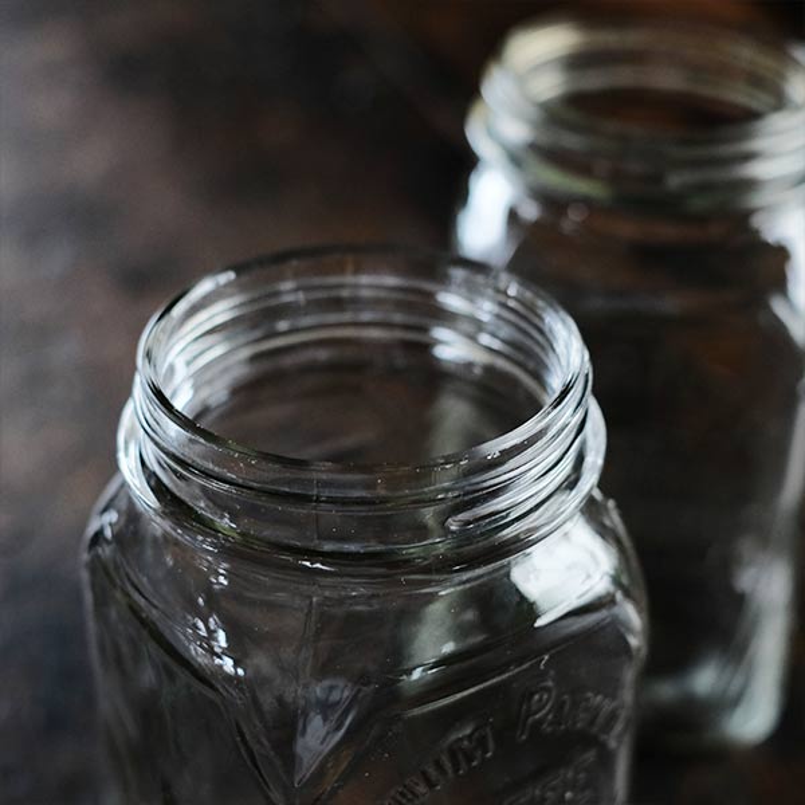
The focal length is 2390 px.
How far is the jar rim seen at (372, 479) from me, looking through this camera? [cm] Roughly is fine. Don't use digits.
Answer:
thirty-seven centimetres
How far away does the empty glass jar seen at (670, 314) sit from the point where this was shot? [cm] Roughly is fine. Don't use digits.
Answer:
fifty-two centimetres
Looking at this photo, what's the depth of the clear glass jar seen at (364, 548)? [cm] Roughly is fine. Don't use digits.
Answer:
thirty-eight centimetres
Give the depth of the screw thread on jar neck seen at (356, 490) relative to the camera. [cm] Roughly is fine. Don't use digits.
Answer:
thirty-seven centimetres
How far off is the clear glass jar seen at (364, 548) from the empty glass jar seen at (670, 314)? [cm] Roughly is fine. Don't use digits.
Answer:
sixteen centimetres
